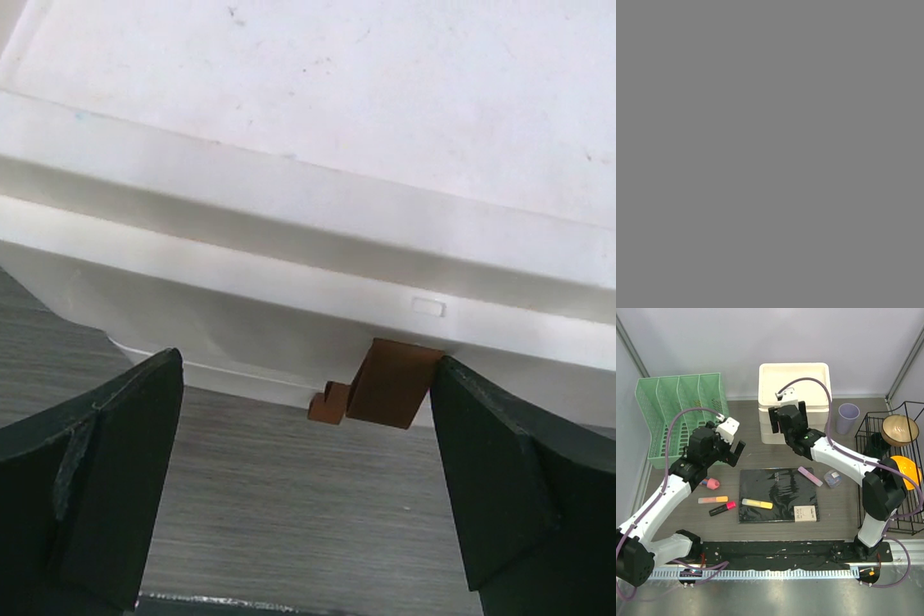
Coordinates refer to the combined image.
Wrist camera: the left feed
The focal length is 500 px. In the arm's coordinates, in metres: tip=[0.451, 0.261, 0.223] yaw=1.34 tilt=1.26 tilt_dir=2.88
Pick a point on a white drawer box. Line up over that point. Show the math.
White drawer box: at (351, 154)
Going straight down, the gripper lands at: (279, 448)
Error right in the picture ≈ 0.014 m
Error up in the picture ≈ 0.071 m
Picture right, in the arm's axes = (cos(yaw), sin(yaw)) = (cos(1.34), sin(1.34)) = (0.229, 0.973)
Picture up, in the arm's axes = (-sin(yaw), cos(yaw)) = (-0.973, 0.229)
Move = error right · picture right + error up · picture up = 0.014 · (0.229, 0.973) + 0.071 · (-0.973, 0.229) = (-0.066, 0.030) m
Target = tip + move = (0.451, 0.261) + (-0.066, 0.030) = (0.385, 0.291) m
Length of the move = √((-0.066)² + 0.030²) = 0.072 m
Lined up already (within 0.02 m)? 0.072 ≥ 0.02, so no
